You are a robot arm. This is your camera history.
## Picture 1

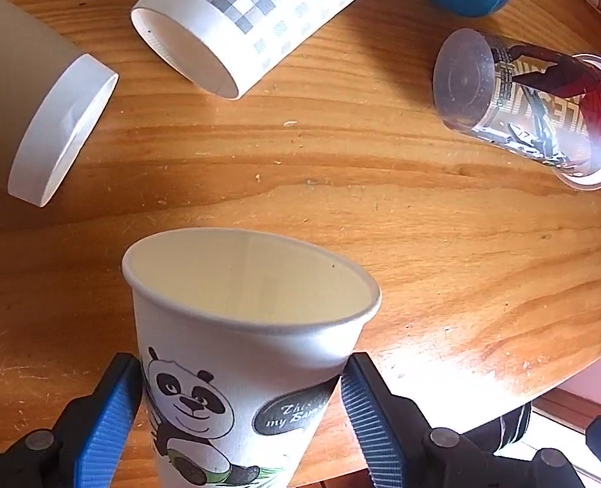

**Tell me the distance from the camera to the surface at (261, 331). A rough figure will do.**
~8 cm

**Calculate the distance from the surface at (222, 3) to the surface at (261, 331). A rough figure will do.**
~10 cm

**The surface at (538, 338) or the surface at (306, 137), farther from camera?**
the surface at (538, 338)

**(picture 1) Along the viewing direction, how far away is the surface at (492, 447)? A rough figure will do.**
~55 cm

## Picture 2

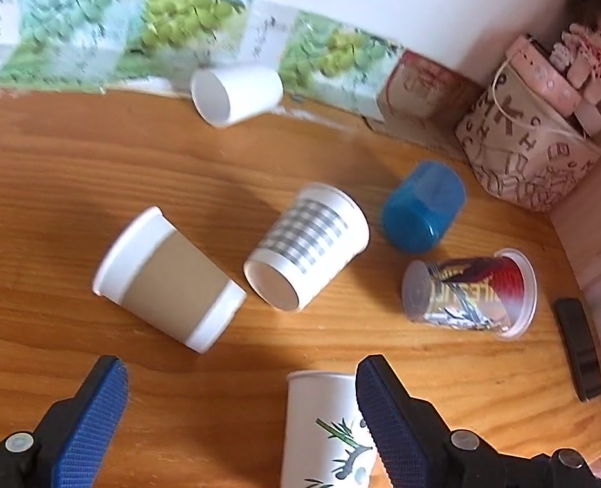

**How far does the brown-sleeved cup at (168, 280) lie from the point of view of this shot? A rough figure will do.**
~23 cm

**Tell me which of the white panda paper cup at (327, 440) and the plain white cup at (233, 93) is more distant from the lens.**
the plain white cup

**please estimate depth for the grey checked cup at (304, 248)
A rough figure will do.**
~28 cm

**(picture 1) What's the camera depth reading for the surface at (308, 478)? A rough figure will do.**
~19 cm

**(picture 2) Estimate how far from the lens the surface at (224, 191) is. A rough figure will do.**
~36 cm

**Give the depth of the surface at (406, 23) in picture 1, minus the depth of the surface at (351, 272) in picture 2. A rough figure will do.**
-17 cm

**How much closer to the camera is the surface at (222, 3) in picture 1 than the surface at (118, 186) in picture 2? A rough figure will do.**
22 cm

